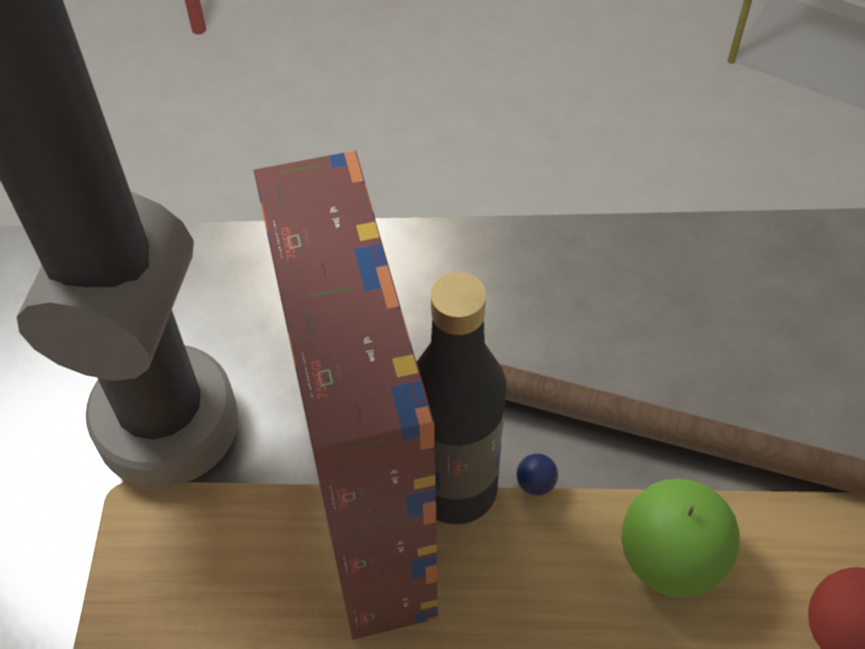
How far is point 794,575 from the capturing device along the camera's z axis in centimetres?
75.2

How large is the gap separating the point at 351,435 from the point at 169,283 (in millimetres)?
211

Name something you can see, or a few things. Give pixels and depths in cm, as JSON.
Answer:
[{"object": "ball", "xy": [537, 474], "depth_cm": 76.7}]

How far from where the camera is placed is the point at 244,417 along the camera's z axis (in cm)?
82.9

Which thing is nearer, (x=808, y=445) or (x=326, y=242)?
(x=326, y=242)

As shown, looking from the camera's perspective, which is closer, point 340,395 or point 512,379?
point 340,395

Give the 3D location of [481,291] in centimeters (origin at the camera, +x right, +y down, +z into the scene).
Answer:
(2.7, -1.8, 60.4)

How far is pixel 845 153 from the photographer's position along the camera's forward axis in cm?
192.5

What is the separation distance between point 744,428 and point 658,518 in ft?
0.411

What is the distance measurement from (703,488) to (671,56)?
1501 mm

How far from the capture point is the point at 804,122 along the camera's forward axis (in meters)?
1.967

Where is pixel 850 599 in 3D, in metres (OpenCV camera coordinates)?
(0.257, 0.169, 0.685)

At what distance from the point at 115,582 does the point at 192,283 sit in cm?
25.5

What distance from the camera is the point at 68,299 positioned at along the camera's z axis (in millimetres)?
626

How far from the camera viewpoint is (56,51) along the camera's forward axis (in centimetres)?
51.1

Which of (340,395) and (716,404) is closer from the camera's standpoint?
(340,395)

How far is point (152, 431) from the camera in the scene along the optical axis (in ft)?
2.521

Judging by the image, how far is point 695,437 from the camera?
31.06 inches
